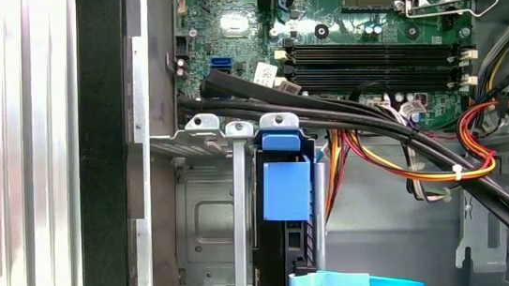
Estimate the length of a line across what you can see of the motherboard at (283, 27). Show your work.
True size ≈ 23.1 cm
Opposite edges: (175, 13), (461, 50)
Size in the image = √((461 - 175)² + (50 - 13)²) = 288 px
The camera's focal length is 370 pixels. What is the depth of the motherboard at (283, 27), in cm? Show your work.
Distance = focal length × true size / size in the image = 370 × 23.1 / 288 = 29.7 cm
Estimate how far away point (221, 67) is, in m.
0.298
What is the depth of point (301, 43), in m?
0.302
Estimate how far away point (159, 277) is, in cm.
25.0
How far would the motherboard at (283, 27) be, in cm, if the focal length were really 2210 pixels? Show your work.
Distance = focal length × true size / size in the image = 2210 × 23.1 / 288 = 177.3 cm
